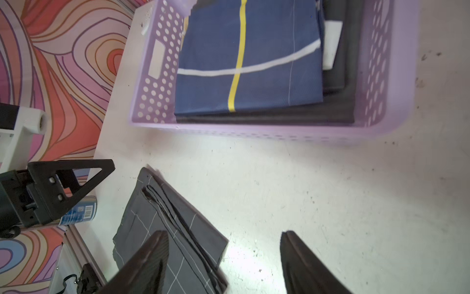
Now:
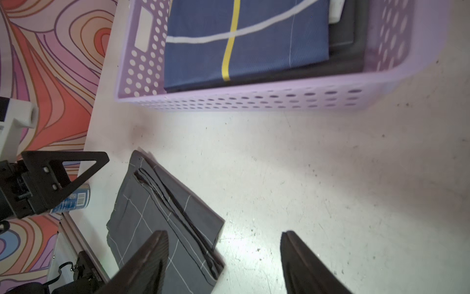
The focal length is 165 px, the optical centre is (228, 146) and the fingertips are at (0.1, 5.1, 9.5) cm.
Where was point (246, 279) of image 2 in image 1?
out of view
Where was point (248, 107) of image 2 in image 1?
[251, 137]
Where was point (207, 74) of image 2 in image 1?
[214, 105]
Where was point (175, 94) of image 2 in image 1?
[186, 125]
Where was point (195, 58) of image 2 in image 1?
[204, 89]
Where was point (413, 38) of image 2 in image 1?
[388, 101]
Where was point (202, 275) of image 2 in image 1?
[205, 293]
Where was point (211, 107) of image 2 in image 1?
[218, 135]
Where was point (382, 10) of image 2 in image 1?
[369, 62]
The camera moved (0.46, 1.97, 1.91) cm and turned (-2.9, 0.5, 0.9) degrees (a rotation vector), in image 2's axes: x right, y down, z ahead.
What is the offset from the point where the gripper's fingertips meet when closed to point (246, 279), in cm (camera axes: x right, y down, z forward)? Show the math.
Match in image 1: out of view, so can't triangulate
Estimated depth ≈ 19.4 cm
Right of the camera ≈ 2.1 cm
Down from the camera ≈ 14.5 cm
From the fingertips = (right, down, depth) − fingertips = (2.1, 14.5, 19.4) − (0.1, 5.1, 9.5) = (2.0, 9.4, 9.9) cm
If I closed now, would that point be between the fingertips? no
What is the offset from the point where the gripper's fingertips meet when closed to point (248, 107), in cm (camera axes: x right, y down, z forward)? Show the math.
Match in image 1: (251, 137)
Lens distortion: small, but non-square pixels can throw off triangulation
Estimated depth ≈ 20.3 cm
Right of the camera ≈ 2.5 cm
Down from the camera ≈ -4.5 cm
From the fingertips = (right, down, depth) − fingertips = (2.5, -4.5, 20.3) − (0.1, 5.1, 9.5) = (2.4, -9.6, 10.8) cm
If I closed now, would that point be between the fingertips? no
